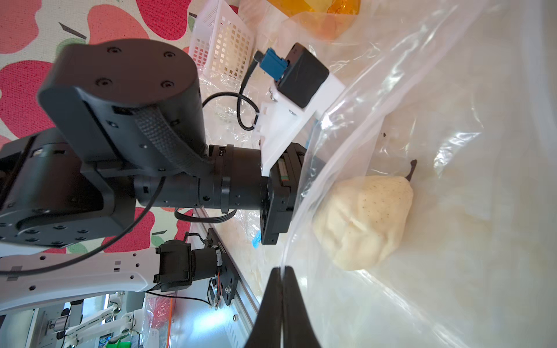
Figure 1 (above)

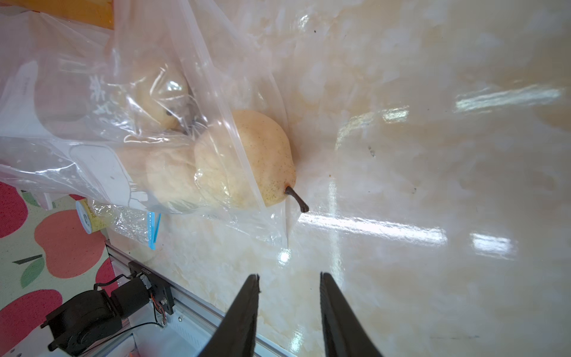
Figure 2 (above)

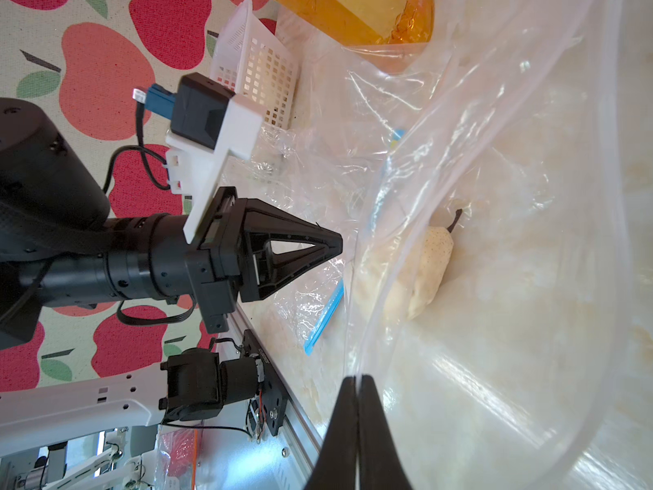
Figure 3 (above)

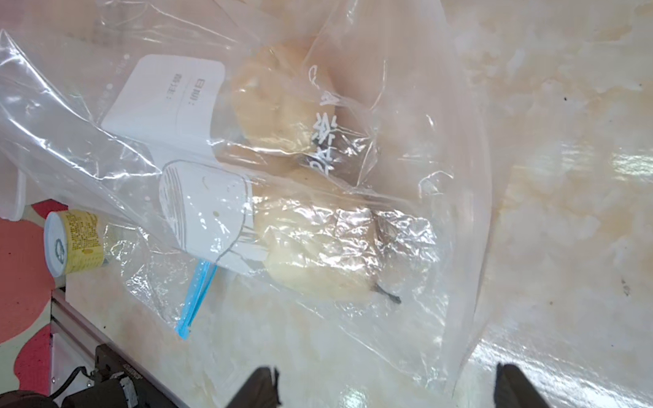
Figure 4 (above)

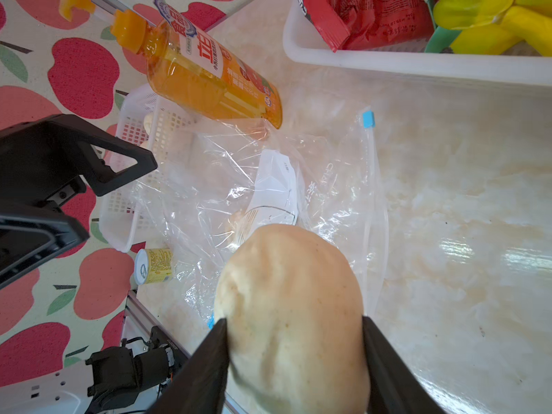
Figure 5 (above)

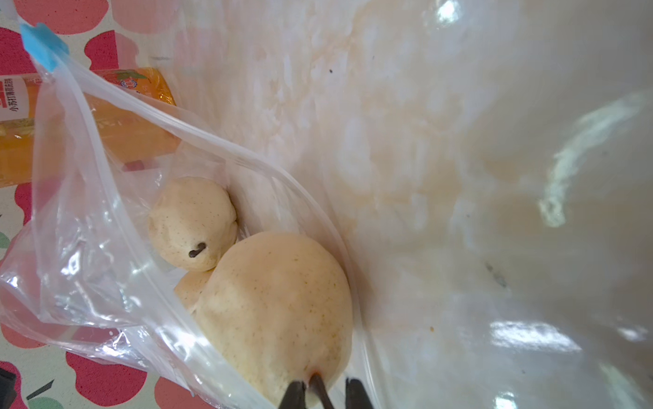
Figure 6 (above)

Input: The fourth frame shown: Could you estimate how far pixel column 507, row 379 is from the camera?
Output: ~9.7 cm.
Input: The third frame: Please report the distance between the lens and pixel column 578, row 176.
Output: ~14.7 cm.
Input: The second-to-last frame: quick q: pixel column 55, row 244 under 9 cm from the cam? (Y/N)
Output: N.
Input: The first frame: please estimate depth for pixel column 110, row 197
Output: ~12.1 cm.
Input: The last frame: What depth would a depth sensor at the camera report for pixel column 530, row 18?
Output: ~7.2 cm.
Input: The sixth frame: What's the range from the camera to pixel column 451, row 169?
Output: ~9.6 cm.
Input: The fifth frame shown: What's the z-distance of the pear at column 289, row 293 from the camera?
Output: ~8.1 cm.
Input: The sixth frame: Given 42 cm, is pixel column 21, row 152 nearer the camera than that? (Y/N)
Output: Y.
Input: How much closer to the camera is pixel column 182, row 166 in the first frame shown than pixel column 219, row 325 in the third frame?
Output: 7.2 cm.
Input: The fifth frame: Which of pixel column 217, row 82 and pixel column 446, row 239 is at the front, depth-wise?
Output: Pixel column 446, row 239.
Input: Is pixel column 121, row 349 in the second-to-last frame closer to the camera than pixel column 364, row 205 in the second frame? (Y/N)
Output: N.
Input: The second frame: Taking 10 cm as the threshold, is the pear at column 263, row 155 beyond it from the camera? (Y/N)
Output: Y.
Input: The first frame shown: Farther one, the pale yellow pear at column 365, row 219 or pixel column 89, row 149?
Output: The pale yellow pear at column 365, row 219.
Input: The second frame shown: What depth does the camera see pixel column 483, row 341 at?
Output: ~13.1 cm.
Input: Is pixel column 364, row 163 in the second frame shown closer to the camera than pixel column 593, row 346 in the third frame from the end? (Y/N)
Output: Y.
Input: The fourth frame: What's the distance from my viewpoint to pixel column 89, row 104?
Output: ~25.2 cm.
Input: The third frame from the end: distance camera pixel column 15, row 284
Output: ~75.6 cm.
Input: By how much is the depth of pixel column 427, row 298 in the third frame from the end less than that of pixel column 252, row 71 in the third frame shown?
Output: 16.7 cm.
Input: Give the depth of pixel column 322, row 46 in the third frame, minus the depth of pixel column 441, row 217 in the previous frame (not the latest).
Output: 19.9 cm.
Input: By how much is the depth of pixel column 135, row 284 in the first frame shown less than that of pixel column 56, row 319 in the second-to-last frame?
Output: 31.2 cm.
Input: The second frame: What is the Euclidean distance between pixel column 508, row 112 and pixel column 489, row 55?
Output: ~2.9 cm.
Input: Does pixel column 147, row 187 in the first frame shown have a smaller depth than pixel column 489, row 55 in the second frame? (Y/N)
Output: N.
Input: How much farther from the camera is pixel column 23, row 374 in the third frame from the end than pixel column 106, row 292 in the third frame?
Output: 60.7 cm.
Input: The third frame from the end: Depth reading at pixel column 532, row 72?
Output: ~20.7 cm.
